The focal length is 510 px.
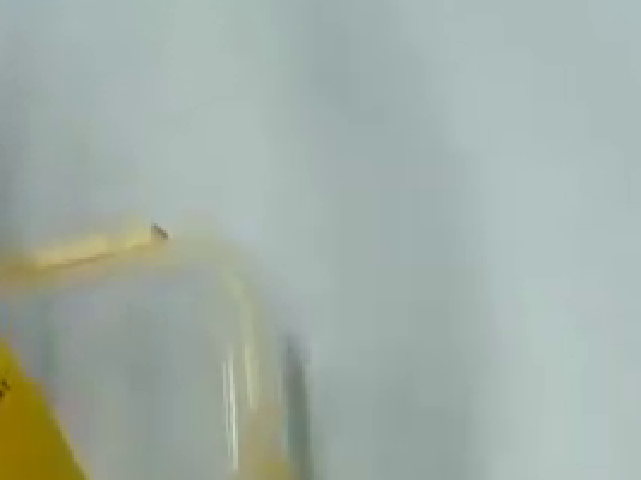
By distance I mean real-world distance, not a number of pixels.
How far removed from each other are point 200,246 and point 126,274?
1.31 inches

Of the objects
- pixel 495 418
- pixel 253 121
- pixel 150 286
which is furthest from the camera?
pixel 253 121

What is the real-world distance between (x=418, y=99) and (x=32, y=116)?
18.9 centimetres

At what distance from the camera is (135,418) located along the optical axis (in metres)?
0.177

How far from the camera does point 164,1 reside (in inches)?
9.46

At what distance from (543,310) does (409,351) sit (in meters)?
0.057

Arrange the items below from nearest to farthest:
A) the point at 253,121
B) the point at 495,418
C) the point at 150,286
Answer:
1. the point at 495,418
2. the point at 150,286
3. the point at 253,121

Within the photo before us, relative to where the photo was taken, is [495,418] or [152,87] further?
[152,87]

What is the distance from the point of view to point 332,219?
0.197 metres

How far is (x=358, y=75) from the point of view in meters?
0.217

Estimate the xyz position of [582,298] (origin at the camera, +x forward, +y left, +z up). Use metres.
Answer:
(0.184, -0.107, -0.021)

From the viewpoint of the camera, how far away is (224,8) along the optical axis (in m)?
0.235

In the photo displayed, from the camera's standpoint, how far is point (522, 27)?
222 mm

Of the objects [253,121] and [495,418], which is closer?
[495,418]

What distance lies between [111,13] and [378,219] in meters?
0.181

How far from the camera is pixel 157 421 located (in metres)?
0.176

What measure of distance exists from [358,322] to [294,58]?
0.119 meters

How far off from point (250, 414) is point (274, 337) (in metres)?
0.030

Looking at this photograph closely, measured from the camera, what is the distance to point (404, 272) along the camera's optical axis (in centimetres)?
19.0

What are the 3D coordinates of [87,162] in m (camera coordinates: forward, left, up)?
(0.213, 0.105, 0.037)

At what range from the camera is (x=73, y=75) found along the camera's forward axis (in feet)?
0.753

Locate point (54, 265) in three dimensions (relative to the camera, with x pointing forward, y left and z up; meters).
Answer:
(0.197, 0.114, -0.011)

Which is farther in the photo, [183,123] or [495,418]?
[183,123]
